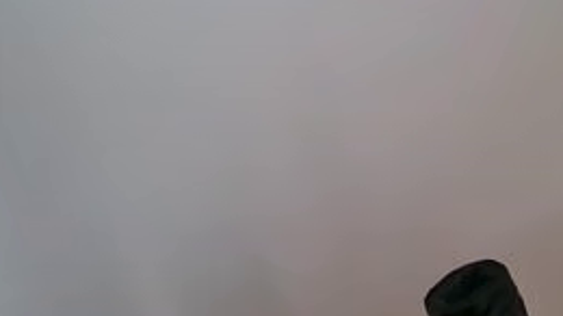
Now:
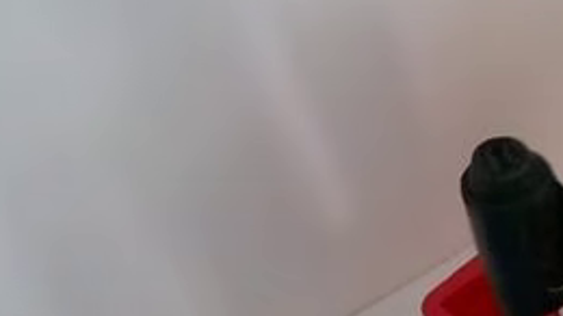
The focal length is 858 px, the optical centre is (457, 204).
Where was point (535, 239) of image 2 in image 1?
out of view
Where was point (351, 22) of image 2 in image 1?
[235, 265]
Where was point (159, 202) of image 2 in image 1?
out of view
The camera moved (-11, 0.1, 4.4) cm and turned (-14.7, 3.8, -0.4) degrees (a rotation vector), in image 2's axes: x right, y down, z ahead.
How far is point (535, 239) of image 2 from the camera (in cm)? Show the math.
In image 1: out of view, so can't triangulate
Depth by eye ≈ 32.8 cm
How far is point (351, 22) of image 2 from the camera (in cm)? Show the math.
In image 1: (235, 265)
Lens distortion: small
Without the rotation = (235, 265) rotated by (14.7, -3.8, 0.4) degrees = (169, 40)
Parallax in x = 169 − 351 = -182 px
Pixels from centre = 169 − 457 = -288 px
Depth = (focal length × move right − pixels from centre × move ahead) ÷ parallax = (858 × (-11) − (-288) × 4.4) ÷ (-182) = (-9438 − (-1267.2)) ÷ (-182) = -8170.8 ÷ (-182) = 44.9 cm
